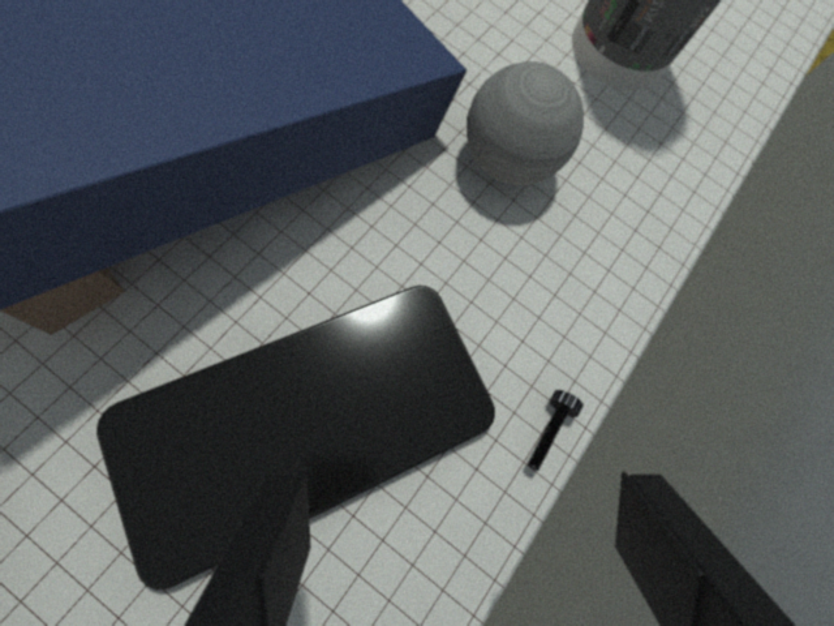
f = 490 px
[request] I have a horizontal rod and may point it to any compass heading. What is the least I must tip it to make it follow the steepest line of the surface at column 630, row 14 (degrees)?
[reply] 90
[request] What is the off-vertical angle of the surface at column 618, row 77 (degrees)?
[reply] 0
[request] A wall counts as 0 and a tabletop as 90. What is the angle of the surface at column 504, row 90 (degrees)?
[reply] 53
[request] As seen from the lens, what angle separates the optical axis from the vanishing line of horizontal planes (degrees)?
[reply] 70
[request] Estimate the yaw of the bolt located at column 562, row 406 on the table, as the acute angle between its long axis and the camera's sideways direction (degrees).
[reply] 57
